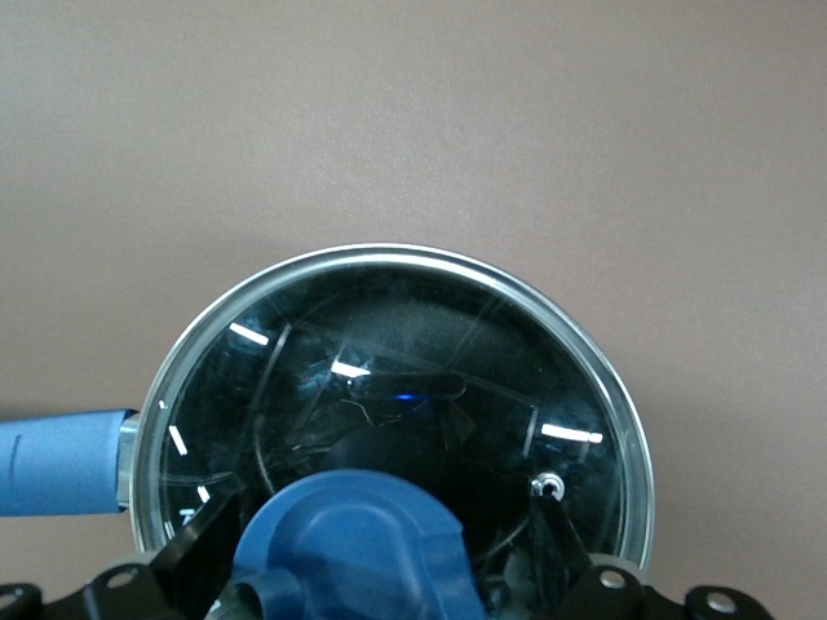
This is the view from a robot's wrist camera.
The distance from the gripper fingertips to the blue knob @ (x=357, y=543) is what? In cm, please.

about 4.2 cm

